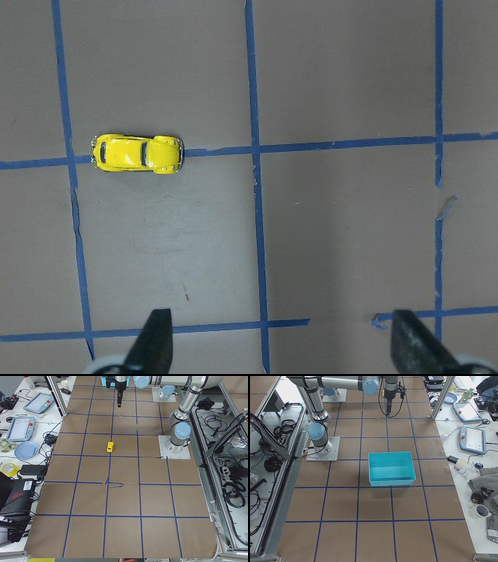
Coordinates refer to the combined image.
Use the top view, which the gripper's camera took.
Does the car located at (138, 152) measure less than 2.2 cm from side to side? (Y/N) N.
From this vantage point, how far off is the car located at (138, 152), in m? 0.44 m.
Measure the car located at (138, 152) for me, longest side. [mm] 112 mm.
